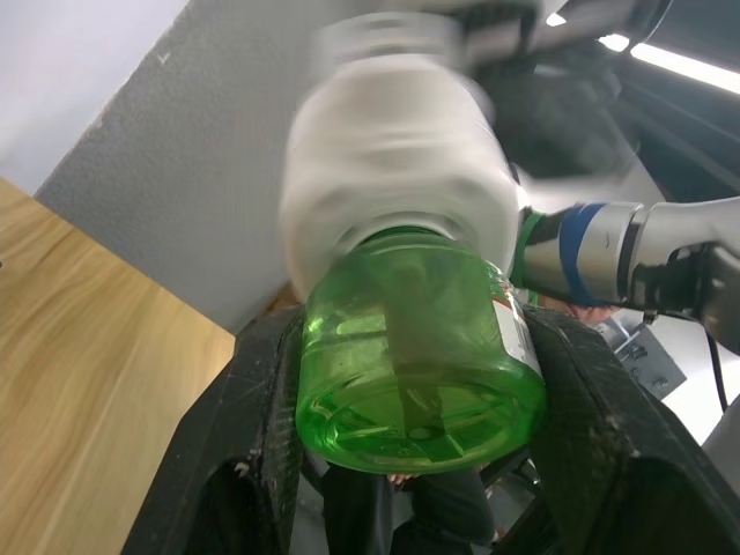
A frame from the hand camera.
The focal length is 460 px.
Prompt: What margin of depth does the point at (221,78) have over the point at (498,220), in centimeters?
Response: 56

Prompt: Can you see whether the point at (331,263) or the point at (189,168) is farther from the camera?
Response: point at (189,168)

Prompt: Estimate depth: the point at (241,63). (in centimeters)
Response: 66

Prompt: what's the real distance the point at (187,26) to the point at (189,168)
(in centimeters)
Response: 20

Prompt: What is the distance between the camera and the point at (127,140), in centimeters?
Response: 64

